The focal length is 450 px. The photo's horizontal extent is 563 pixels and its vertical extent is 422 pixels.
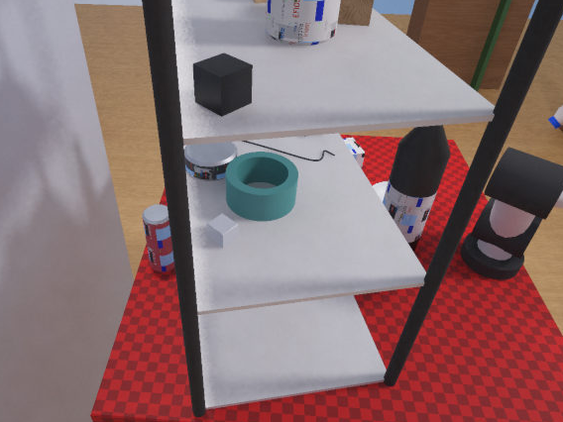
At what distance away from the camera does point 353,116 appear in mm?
399

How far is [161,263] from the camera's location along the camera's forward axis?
2.734 ft

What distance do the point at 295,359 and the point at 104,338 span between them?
36.49 inches

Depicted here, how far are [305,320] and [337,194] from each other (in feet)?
0.796

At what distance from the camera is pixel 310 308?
811mm

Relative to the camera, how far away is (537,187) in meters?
0.680

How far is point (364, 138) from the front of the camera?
4.156ft

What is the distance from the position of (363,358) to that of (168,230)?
391 mm

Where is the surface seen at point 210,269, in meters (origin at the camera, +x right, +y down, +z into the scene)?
(-0.089, 0.074, 0.557)

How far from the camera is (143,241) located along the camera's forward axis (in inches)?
85.23

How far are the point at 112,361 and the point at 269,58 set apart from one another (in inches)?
21.01

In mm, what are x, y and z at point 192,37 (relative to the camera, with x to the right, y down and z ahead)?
(-107, -210, 524)

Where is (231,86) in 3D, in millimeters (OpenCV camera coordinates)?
(-43, -107, 376)

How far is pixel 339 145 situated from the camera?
79.1cm

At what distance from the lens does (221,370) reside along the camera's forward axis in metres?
0.708

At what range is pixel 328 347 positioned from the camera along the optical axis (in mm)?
757
